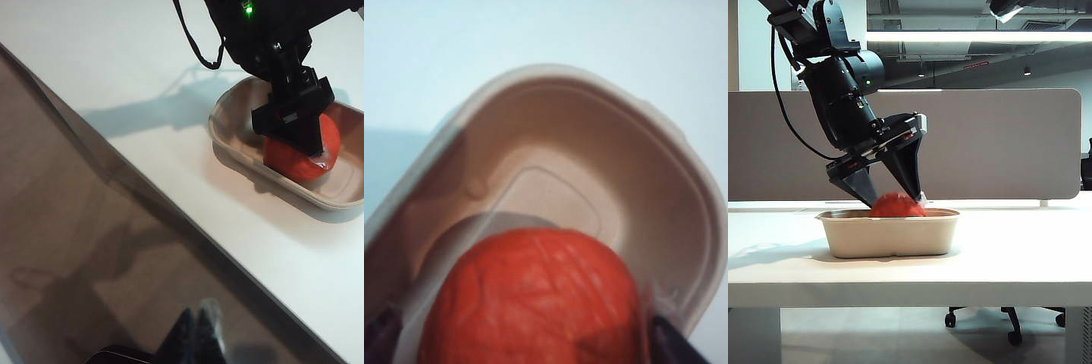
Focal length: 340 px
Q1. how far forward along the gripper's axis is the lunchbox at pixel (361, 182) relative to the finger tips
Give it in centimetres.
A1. 25 centimetres

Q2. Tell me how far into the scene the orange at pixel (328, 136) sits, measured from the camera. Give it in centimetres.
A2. 34 centimetres

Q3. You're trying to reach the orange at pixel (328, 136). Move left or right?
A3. Right

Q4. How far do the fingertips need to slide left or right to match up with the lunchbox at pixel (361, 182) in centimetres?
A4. Right by 14 centimetres

